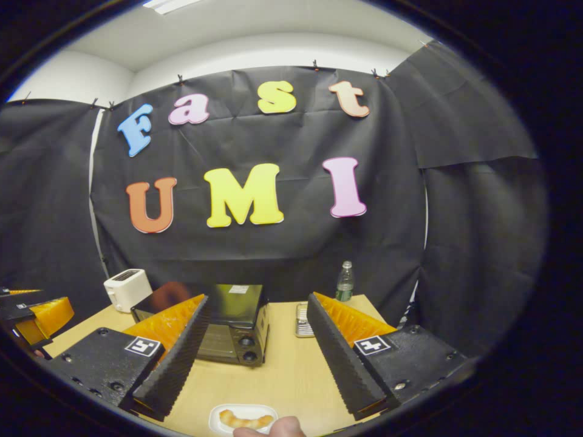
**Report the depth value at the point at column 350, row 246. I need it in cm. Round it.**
83 centimetres.

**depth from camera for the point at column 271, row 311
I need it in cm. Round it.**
65 centimetres.

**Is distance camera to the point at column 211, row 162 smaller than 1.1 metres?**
Yes.

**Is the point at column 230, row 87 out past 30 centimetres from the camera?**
Yes.

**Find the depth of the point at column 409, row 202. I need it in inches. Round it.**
33 inches.

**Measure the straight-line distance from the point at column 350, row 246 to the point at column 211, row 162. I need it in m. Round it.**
0.75 metres.

